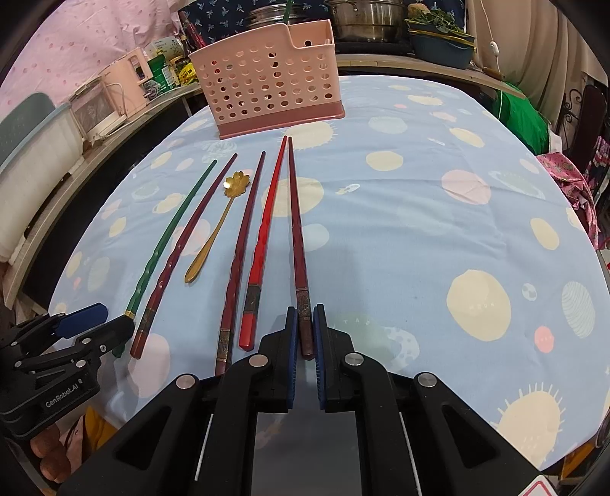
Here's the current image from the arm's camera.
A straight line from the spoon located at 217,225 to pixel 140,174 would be 0.266 m long.
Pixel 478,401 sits 0.079 m from the camera.
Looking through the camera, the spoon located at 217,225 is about 0.189 m away.
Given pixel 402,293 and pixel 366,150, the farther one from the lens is pixel 366,150.
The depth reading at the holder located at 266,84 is 0.235 m.
